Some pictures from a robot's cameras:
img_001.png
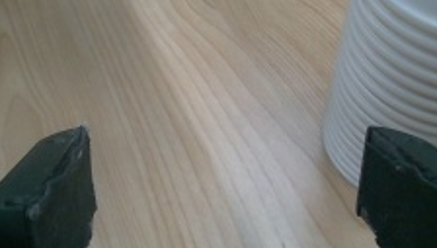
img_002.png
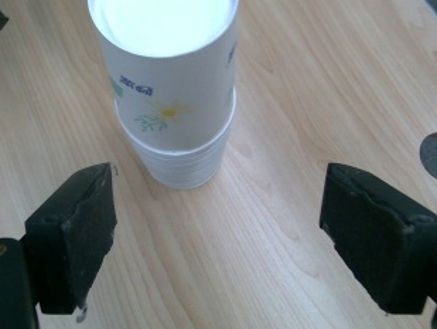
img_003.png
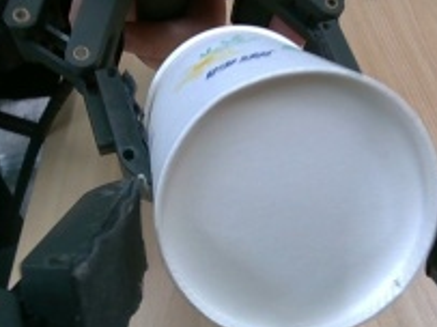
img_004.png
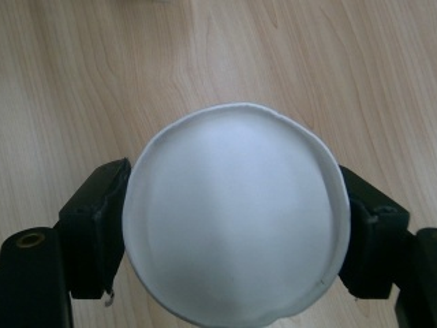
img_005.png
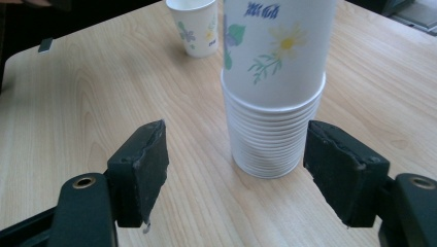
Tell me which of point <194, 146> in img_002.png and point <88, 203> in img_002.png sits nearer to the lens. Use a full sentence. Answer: From the camera's viewpoint, the closer of point <194, 146> in img_002.png and point <88, 203> in img_002.png is point <88, 203> in img_002.png.
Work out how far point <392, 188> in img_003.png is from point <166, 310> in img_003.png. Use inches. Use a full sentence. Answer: The 3D distance between point <392, 188> in img_003.png and point <166, 310> in img_003.png comes to 8.7 inches.
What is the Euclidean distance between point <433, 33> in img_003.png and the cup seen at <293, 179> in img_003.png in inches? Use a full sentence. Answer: The direct distance between point <433, 33> in img_003.png and the cup seen at <293, 179> in img_003.png works out to 13.8 inches.
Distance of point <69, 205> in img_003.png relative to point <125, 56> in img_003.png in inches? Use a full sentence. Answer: The distance from point <125, 56> in img_003.png to point <69, 205> in img_003.png is 7.1 inches.
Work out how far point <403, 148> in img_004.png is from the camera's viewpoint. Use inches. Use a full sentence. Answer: Point <403, 148> in img_004.png lies at roughly 10.8 inches from the camera.
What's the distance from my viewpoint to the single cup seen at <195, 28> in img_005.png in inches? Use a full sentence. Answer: The z-distance from the camera to the single cup seen at <195, 28> in img_005.png is 11.9 inches.
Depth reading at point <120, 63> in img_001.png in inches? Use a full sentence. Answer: Seen from the camera, point <120, 63> in img_001.png lies at a depth of 9.5 inches.
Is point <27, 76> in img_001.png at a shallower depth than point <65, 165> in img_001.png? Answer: No
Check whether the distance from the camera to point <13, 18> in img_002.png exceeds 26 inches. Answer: No
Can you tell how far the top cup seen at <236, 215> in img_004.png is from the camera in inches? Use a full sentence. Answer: The camera's distance to the top cup seen at <236, 215> in img_004.png comes out to 3.0 inches.
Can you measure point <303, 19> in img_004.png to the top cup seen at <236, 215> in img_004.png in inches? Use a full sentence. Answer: In the real scene, point <303, 19> in img_004.png and the top cup seen at <236, 215> in img_004.png are separated by 10.3 inches, point to point.
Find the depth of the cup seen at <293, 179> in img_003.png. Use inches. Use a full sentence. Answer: The cup seen at <293, 179> in img_003.png lies at roughly 3.3 inches from the camera.
